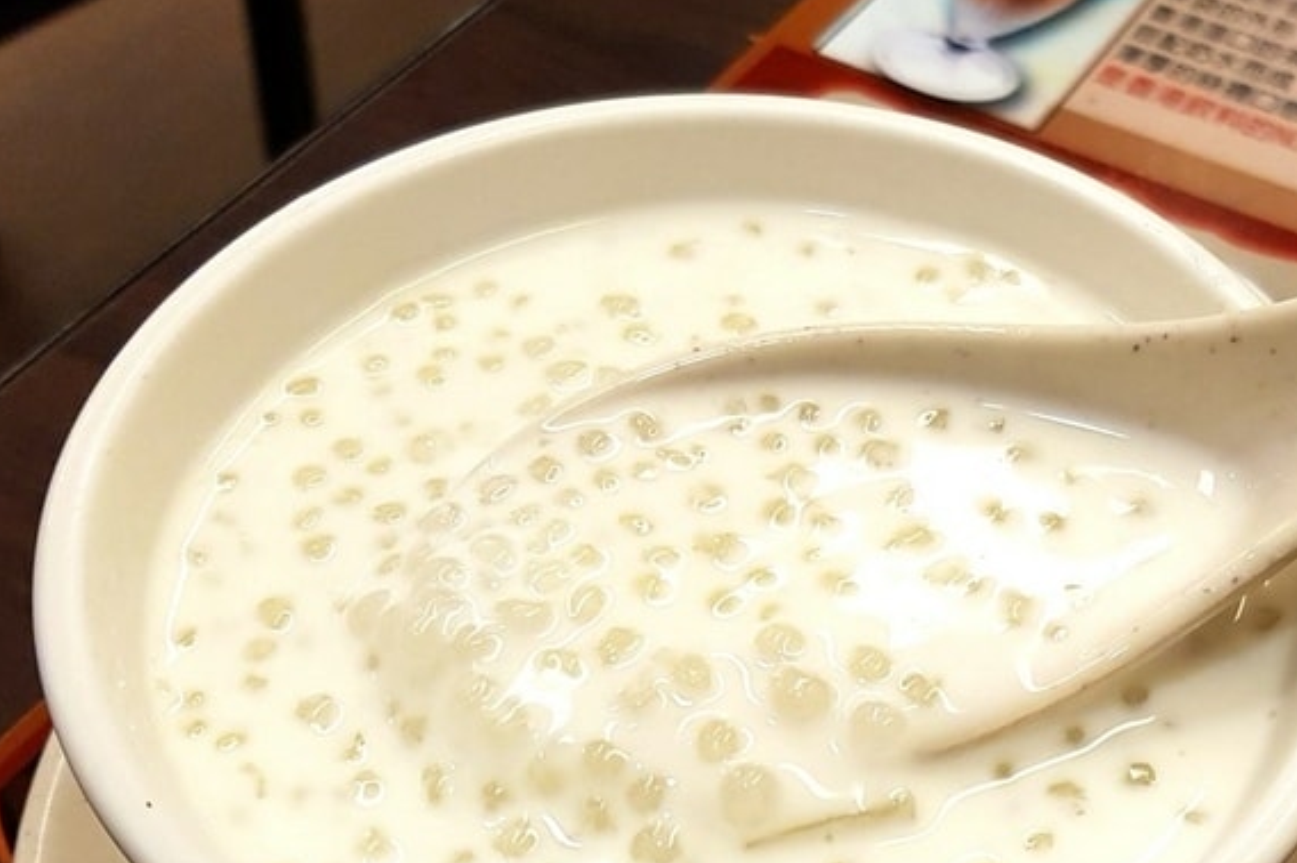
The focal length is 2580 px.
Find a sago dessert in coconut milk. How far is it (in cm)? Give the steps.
Position in the image: (683, 647)
Edge pixels: (160, 590), (1273, 692)
Span in pixels = sqrt((1273 - 160)**2 + (692 - 590)**2) = 1118 px
Actual span ~ 9.5 cm
Depth = focal length * actual span / span in pixels = 2580 * 9.5 / 1118 = 21.9 cm
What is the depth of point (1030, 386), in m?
0.24
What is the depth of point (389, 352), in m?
0.25
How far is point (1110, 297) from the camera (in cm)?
25.3
